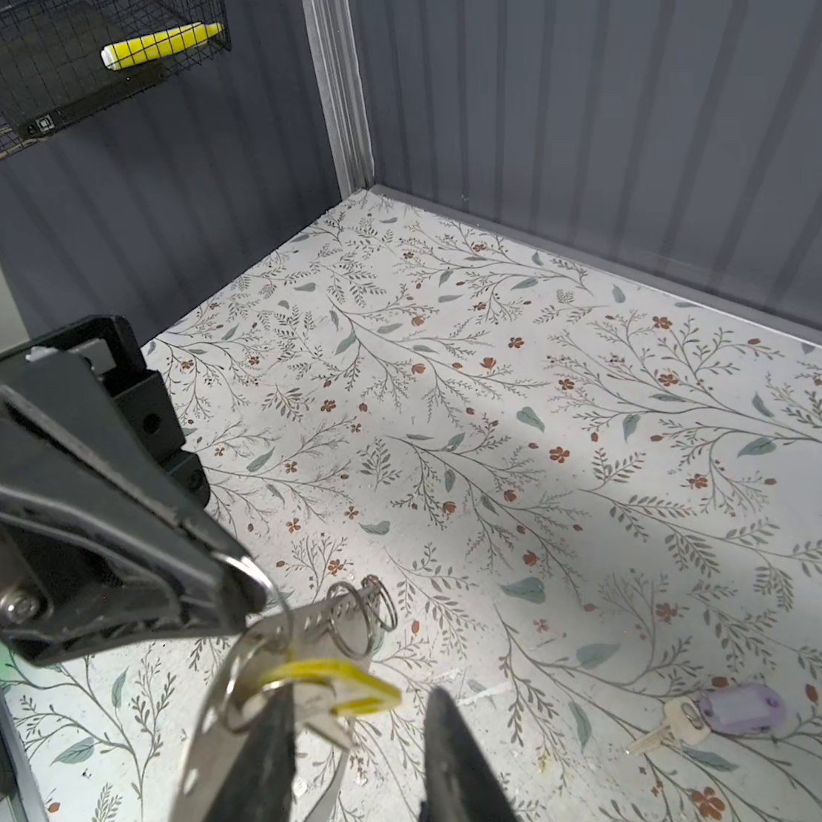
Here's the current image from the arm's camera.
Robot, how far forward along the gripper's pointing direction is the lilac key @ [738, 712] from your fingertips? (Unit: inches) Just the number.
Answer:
5.7
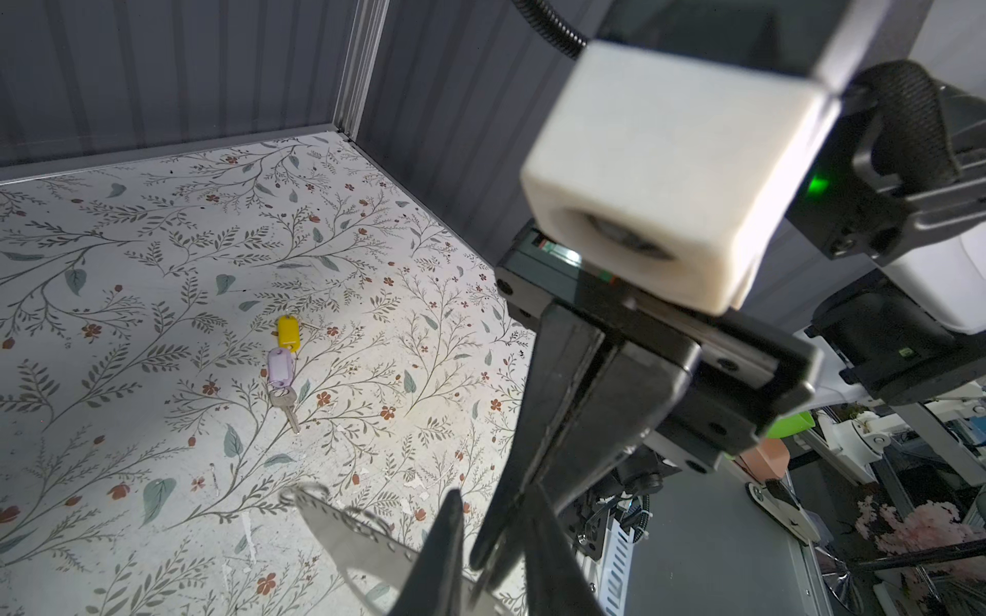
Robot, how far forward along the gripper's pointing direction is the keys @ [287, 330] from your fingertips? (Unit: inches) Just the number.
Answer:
11.9
